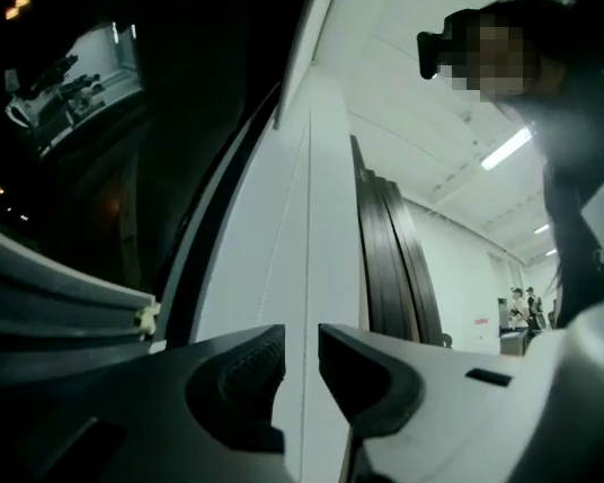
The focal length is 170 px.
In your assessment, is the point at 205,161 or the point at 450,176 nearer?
the point at 205,161

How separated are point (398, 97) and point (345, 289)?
2023mm

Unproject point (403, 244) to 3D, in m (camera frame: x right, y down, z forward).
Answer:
(0.419, 0.014, 0.640)

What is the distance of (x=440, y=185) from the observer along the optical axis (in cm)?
215.4

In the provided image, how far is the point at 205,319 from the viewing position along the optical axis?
8.11 inches

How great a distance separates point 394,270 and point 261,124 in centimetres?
62.8

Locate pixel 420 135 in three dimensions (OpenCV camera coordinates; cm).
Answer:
(140.3, -124.6, 157.3)

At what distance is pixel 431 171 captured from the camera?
198.7 cm

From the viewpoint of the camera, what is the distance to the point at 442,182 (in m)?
2.105

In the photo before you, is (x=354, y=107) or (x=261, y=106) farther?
(x=354, y=107)

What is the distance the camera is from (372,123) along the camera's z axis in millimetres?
1580

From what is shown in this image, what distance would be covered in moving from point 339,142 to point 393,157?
6.451 feet

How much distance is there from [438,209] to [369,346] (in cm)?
338.1

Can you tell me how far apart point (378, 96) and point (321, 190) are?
1.784 m

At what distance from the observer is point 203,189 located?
0.747ft

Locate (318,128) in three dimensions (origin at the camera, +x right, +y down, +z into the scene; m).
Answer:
(0.052, -0.351, 0.471)

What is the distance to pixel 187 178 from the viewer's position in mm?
191

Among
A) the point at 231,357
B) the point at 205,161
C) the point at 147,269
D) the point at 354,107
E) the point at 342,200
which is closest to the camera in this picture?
the point at 231,357

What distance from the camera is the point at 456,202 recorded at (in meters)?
2.239

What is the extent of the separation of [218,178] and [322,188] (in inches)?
8.53

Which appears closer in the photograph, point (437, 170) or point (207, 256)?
point (207, 256)

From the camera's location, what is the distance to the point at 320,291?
27.4 cm

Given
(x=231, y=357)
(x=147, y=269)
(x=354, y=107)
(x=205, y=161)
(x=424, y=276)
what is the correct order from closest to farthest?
(x=231, y=357), (x=147, y=269), (x=205, y=161), (x=424, y=276), (x=354, y=107)
